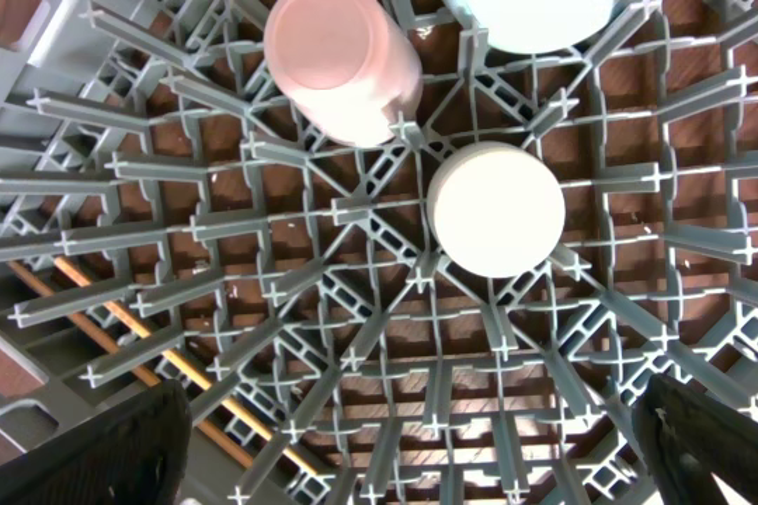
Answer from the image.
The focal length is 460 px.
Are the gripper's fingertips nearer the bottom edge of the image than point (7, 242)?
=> Yes
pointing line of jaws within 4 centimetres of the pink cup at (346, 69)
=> No
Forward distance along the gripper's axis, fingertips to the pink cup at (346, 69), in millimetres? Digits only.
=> 136
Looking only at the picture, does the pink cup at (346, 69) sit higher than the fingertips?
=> Yes
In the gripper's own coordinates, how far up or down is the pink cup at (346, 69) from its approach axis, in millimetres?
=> up by 61
